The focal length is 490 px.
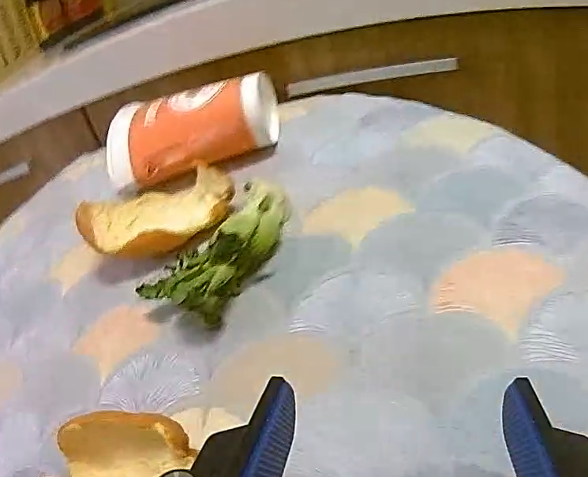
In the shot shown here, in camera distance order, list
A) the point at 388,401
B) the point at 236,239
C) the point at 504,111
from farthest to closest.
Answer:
the point at 504,111, the point at 236,239, the point at 388,401

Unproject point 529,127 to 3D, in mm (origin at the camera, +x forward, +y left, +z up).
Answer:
(387, -204, 103)

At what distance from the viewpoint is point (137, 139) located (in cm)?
32.7

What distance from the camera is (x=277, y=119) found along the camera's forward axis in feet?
1.181

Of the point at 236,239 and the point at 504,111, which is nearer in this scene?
the point at 236,239

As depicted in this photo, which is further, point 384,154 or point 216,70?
point 216,70

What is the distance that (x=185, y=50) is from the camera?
39.4 centimetres

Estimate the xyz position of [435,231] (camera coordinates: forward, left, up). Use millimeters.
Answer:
(232, -69, 4)

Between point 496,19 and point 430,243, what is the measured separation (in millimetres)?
226

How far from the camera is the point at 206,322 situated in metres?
0.229

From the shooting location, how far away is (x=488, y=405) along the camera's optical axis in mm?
156

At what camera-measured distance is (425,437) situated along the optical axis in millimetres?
155

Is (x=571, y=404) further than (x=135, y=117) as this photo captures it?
No

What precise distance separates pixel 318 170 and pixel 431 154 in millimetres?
71

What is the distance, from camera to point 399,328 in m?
0.196

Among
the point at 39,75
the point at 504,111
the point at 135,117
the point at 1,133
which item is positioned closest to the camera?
the point at 135,117

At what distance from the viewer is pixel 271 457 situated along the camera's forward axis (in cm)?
9.6

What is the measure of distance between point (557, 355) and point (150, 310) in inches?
7.96

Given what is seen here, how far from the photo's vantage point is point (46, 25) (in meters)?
0.760

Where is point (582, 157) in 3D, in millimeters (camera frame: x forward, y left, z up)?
(392, -264, 82)

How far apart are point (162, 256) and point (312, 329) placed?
0.123 metres

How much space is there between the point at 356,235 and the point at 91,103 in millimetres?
350

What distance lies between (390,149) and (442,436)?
19.3cm
